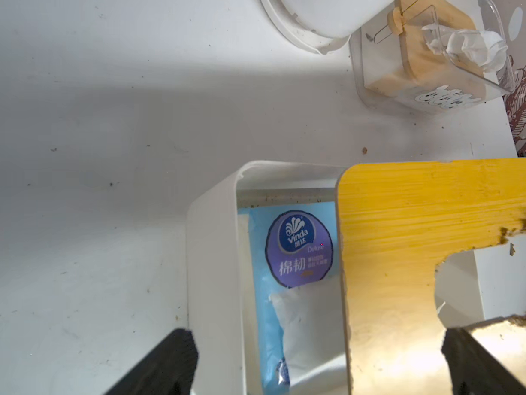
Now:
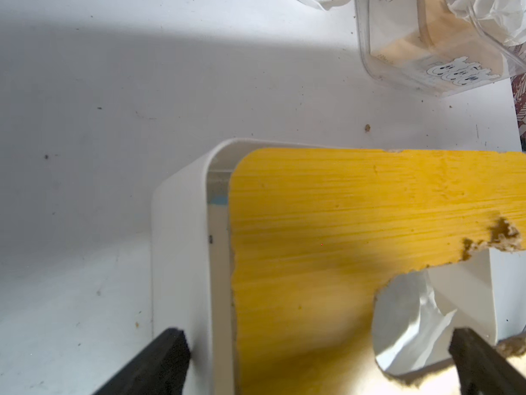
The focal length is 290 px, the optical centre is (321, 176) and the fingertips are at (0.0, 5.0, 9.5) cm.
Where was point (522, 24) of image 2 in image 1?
[488, 58]
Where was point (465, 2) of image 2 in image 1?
[439, 42]
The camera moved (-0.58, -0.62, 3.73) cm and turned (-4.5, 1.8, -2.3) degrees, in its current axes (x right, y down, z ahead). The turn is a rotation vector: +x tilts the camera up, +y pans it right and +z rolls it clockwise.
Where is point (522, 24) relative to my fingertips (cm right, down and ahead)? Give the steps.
Match in image 1: (488, 58)
Lens distortion: small
Corrected for the turn = (488, 58) rotated by (4.5, -1.8, 2.3) degrees = (487, 40)
Disparity in x = 487 - 522 = -35 px
Pixels from centre = 487 - 321 = 166 px
Depth = (focal length * move right - pixels from centre * move ahead) / disparity = (290 * (-0.58) - 166 * 3.73) / (-35) = (-168.2 - 619.18) / (-35) = -787.38 / (-35) = 22.5 cm
Right of the camera: about 15.7 cm
Down from the camera: about -11.1 cm
Offset = (right, down, depth) - fingertips = (15.7, -11.1, 22.5) - (0.0, 5.0, 9.5) = (15.7, -16.1, 13.0) cm
Would the fingertips close on that exact spot? no
